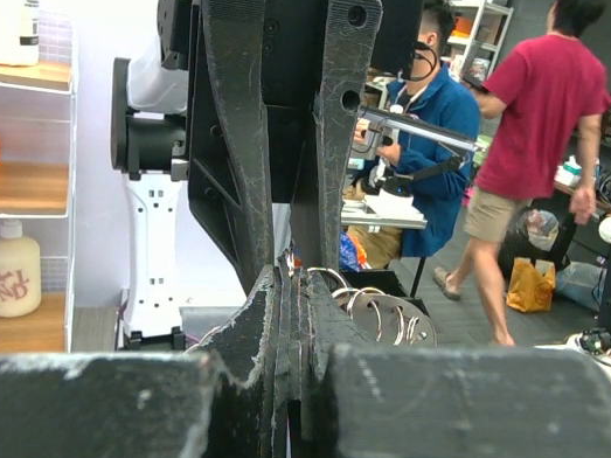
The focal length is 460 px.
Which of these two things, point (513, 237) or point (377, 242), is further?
point (513, 237)

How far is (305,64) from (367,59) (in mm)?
25

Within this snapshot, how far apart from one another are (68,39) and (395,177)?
111.1cm

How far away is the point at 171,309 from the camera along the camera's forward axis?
56.3cm

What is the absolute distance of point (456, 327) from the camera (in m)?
2.604

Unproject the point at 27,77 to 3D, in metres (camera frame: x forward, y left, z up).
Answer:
(0.507, 0.313, 0.170)

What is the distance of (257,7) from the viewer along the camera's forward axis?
161 mm

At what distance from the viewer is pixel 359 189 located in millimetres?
1968

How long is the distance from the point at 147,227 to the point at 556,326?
9.786 feet

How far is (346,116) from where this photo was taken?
0.590 feet

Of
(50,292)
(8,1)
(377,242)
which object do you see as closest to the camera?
(8,1)

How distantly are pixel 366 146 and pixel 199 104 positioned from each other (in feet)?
2.865

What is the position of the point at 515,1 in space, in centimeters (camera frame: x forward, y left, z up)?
(467.4, -216.9, 234.6)

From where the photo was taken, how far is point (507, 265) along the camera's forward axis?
3.280 meters

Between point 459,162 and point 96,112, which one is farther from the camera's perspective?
point 459,162

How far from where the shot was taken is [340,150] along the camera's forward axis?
6.99 inches

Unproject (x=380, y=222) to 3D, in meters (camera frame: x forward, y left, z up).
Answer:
(1.478, -0.240, 0.021)

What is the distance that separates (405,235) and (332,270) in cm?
149.0

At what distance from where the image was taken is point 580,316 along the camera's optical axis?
10.110 ft

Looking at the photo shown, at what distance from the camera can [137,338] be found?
546mm

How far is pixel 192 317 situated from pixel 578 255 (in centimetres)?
361.4

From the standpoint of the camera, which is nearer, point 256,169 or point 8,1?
point 256,169

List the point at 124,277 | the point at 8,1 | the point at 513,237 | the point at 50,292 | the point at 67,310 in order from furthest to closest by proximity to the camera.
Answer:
the point at 513,237
the point at 124,277
the point at 50,292
the point at 67,310
the point at 8,1
